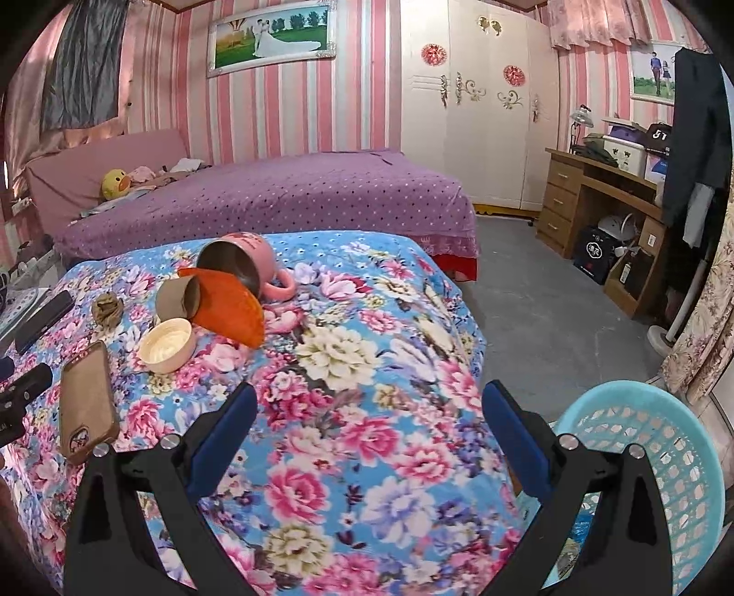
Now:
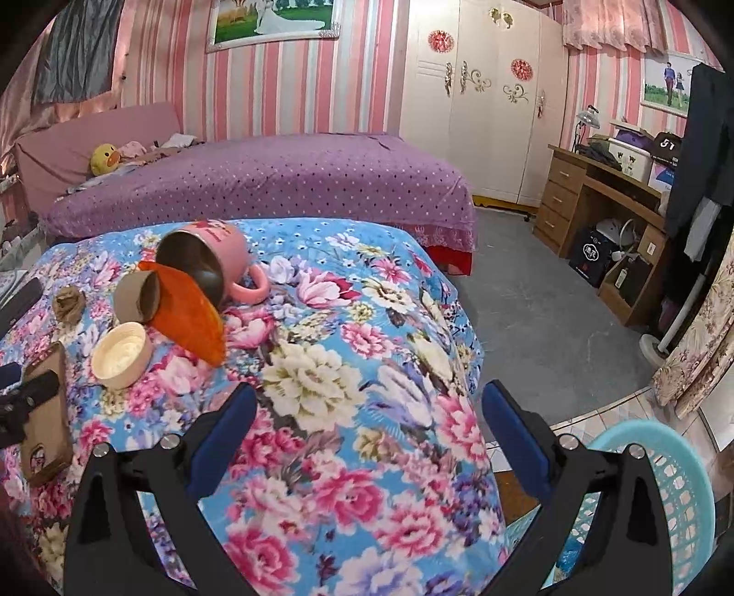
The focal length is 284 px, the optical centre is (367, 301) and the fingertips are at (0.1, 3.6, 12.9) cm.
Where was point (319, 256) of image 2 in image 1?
[336, 261]
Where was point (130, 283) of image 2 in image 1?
[172, 287]
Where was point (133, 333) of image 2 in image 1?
[178, 327]
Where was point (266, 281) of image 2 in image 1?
[293, 282]
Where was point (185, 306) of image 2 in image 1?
[226, 302]
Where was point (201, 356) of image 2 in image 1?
[242, 342]
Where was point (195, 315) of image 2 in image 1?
[236, 308]
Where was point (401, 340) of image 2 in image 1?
[408, 321]
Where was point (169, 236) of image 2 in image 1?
[209, 245]
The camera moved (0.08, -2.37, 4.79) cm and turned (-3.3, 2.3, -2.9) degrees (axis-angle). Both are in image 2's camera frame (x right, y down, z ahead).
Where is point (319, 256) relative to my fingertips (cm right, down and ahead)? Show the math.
Same point in image 1: (336, 261)
Lens distortion: small
Without the rotation = (336, 261) rotated by (3.3, -2.3, 2.9) degrees = (327, 242)
Disparity in y = 242 − 256 = -14 px
Pixels from centre = 242 − 301 = -59 px
Depth = (focal length × move down − pixels from centre × move ahead) ÷ disparity = (284 × (-2.37) − (-59) × 4.79) ÷ (-14) = (-673.08 − (-282.61)) ÷ (-14) = -390.47 ÷ (-14) = 27.9 cm
Right of the camera = (x − centre x) × depth ÷ focal length = (319 − 367) × 27.9 ÷ 284 = -4.7 cm
Down from the camera = (y − centre y) × depth ÷ focal length = (256 − 301) × 27.9 ÷ 284 = -4.4 cm
Offset = (right, down, depth) − fingertips = (-4.7, -4.4, 27.9) − (0.1, 3.6, 12.9) = (-4.8, -8.0, 15.0) cm
Between the fingers? no
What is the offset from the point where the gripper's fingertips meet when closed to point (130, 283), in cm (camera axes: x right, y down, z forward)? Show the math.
Same point in image 1: (172, 287)
Lens distortion: too large to triangulate
Estimated depth ≈ 18.7 cm
Right of the camera ≈ -21.3 cm
Down from the camera ≈ -1.6 cm
Offset = (right, down, depth) − fingertips = (-21.3, -1.6, 18.7) − (0.1, 3.6, 12.9) = (-21.4, -5.2, 5.8) cm
Between the fingers? no
